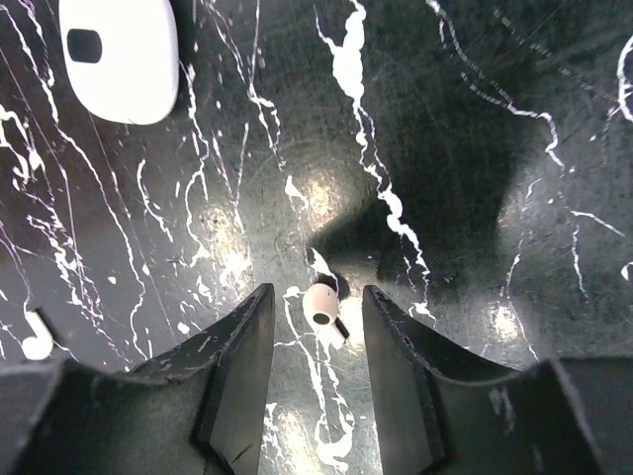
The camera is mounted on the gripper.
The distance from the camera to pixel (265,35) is 142 mm.
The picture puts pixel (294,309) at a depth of 178 mm.
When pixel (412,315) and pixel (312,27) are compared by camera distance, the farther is pixel (412,315).
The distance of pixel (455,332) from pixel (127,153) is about 167 mm.
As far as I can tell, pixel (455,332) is 156 mm from the camera.
